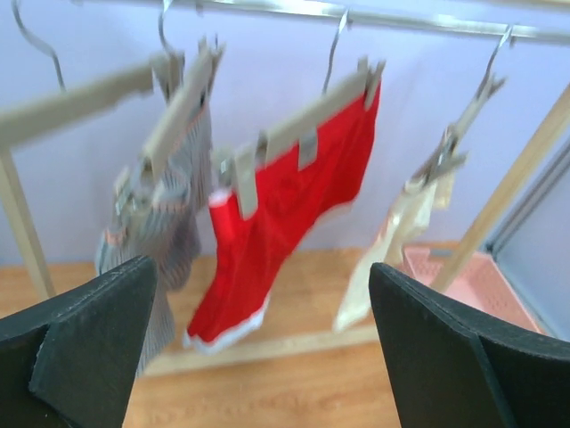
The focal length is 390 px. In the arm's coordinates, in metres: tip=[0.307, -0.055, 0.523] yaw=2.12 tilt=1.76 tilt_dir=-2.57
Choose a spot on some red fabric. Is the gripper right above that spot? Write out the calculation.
Red fabric: pixel (298, 193)
Where the gripper would land: below the picture
Gap right in the picture ≈ 0.059 m
Gap up in the picture ≈ 0.237 m
Picture right, in the arm's axes = (cos(yaw), sin(yaw)) = (cos(2.12), sin(2.12)) = (-0.522, 0.853)
Picture up, in the arm's axes = (-sin(yaw), cos(yaw)) = (-0.853, -0.522)
Move = gap right × picture right + gap up × picture up = 0.059 × (-0.522, 0.853) + 0.237 × (-0.853, -0.522) = (-0.233, -0.073) m
Target = tip + move = (0.307, -0.055) + (-0.233, -0.073) = (0.074, -0.128) m
Distance to move = √((-0.233)² + (-0.073)²) = 0.244 m
Lined up (within 0.02 m)? 0.244 ≥ 0.02, so no
